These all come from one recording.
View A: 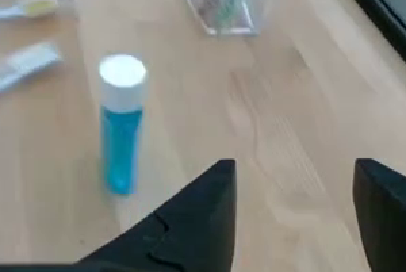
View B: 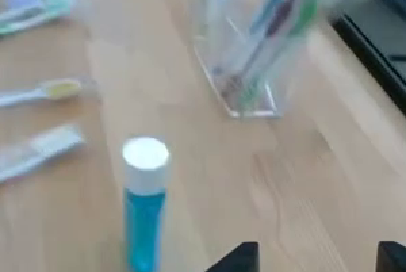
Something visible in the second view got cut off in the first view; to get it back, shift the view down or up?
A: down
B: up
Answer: B
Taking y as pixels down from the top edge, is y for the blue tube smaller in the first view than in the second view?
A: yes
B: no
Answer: A
